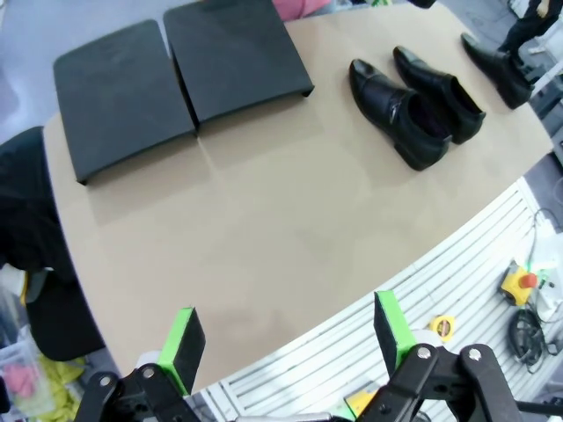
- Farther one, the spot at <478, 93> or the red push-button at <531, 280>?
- The spot at <478, 93>
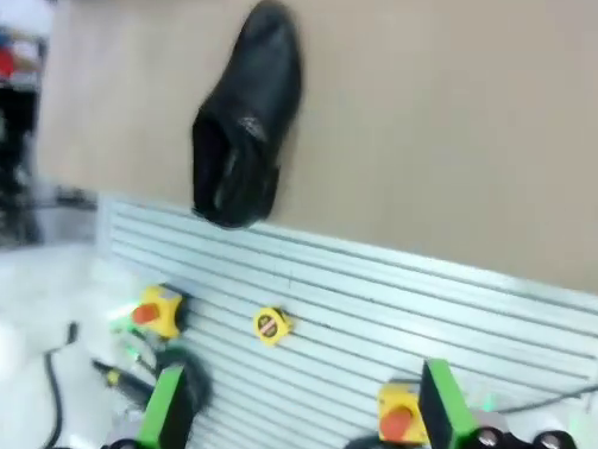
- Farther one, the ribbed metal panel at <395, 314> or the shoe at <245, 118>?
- The ribbed metal panel
